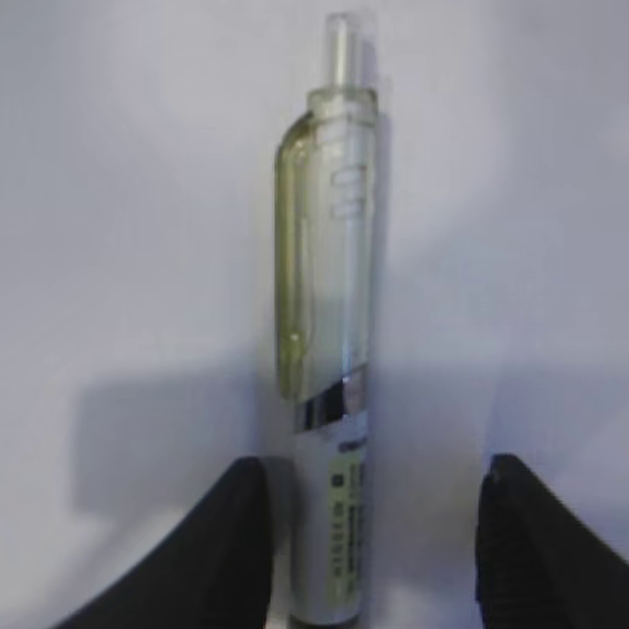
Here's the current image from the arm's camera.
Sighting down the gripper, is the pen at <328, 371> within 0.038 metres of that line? Yes.
